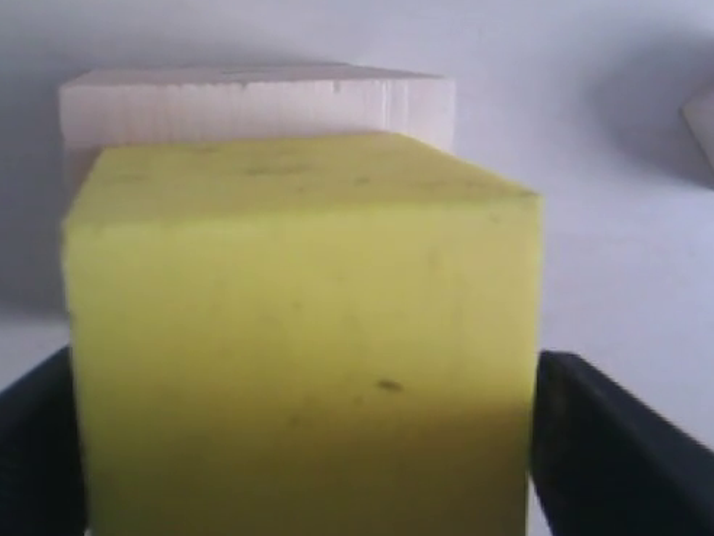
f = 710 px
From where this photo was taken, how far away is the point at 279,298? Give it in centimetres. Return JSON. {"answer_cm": 8.7}
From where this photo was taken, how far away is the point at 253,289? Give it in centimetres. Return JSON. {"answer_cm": 8.5}
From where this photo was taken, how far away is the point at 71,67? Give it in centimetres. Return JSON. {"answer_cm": 19.7}
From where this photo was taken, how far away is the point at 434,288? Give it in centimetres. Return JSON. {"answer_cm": 9.2}
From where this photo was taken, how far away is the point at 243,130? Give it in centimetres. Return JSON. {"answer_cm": 13.7}
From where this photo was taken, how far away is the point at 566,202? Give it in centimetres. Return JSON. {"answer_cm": 25.3}
